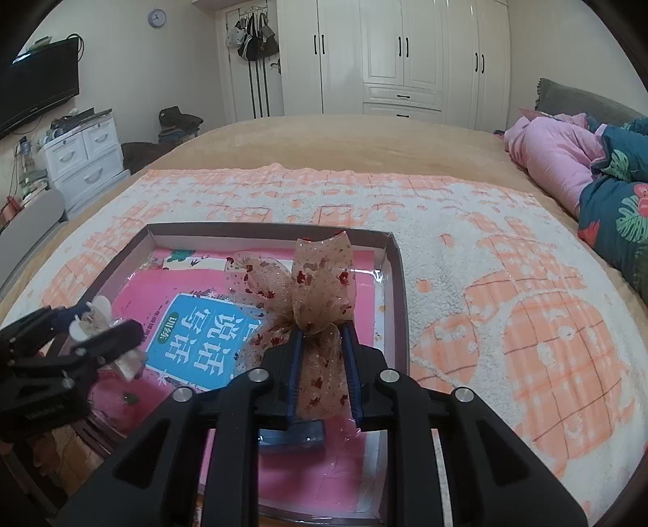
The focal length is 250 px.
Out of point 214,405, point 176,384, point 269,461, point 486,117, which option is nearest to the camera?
point 214,405

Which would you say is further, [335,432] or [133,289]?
[133,289]

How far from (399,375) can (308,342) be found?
0.174 ft

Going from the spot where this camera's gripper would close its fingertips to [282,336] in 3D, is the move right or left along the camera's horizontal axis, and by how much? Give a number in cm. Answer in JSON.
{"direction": "left", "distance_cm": 2.1}

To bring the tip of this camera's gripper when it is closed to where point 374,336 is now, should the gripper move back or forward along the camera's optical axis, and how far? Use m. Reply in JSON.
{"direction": "forward", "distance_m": 0.055}

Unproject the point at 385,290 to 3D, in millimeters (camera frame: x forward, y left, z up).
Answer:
(214, -57, -22)

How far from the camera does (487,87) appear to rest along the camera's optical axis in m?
1.58

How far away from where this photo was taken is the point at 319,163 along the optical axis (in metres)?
0.50

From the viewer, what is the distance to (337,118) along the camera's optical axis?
1.15m

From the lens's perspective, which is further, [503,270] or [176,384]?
[503,270]

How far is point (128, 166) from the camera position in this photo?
1.14 metres

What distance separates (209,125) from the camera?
2442 millimetres

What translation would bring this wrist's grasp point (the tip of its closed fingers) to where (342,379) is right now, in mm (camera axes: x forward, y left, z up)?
(-15, -9, -19)

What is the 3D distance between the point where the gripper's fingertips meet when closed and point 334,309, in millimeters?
26

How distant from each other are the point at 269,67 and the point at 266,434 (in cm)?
327.0

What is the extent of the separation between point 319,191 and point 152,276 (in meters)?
0.26

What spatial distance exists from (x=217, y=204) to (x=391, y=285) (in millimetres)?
306

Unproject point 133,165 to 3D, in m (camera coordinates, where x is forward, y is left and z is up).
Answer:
(1.173, 1.220, 0.653)

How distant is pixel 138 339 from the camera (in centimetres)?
12.1

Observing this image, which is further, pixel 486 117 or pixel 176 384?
pixel 486 117

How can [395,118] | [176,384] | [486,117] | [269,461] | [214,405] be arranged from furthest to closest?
[486,117] > [395,118] > [176,384] > [269,461] > [214,405]

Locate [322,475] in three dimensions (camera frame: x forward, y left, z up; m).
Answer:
(0.108, 0.000, -0.124)

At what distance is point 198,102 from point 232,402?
3110 mm

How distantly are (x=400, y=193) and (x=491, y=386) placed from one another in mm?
309

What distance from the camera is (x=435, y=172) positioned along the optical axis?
1.560ft

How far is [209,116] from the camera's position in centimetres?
240.1

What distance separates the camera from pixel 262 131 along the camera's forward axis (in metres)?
0.93
